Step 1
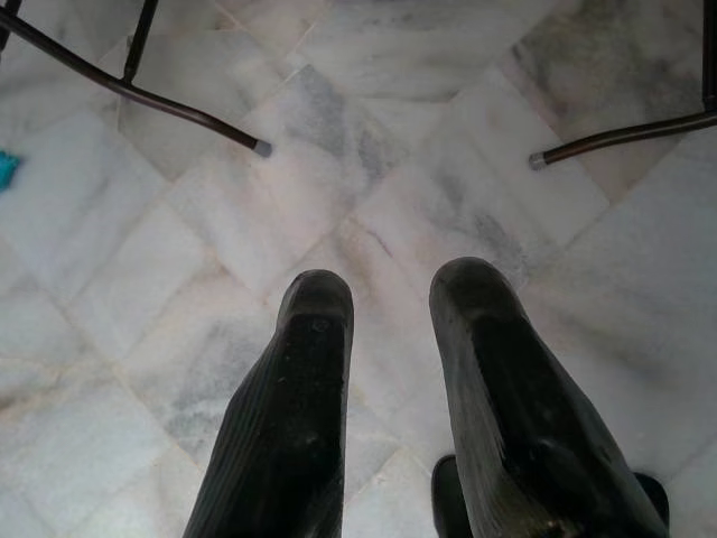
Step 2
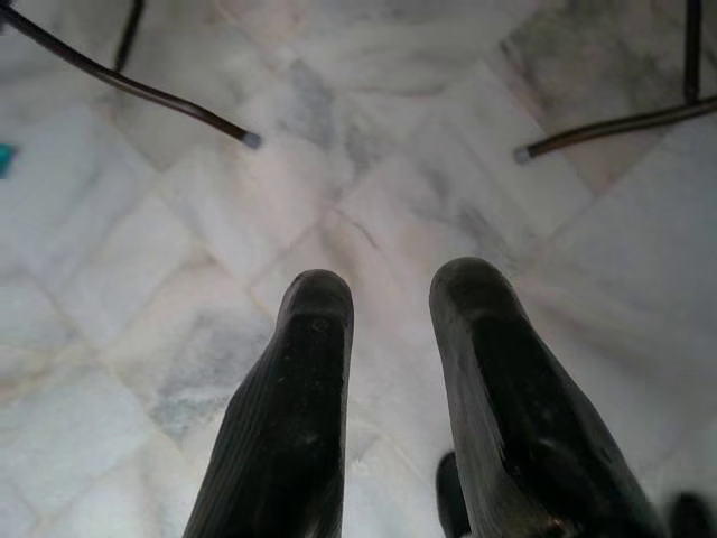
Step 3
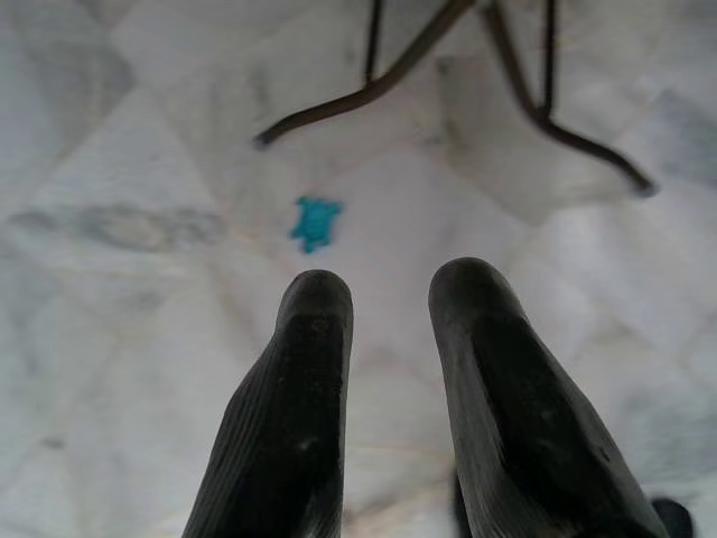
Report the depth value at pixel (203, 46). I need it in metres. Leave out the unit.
0.839
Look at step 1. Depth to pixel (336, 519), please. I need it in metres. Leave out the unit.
0.060
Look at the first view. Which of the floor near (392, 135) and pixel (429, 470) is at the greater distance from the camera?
floor near (392, 135)
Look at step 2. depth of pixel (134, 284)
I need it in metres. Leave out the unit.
0.779
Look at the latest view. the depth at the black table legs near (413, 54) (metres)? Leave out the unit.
0.514
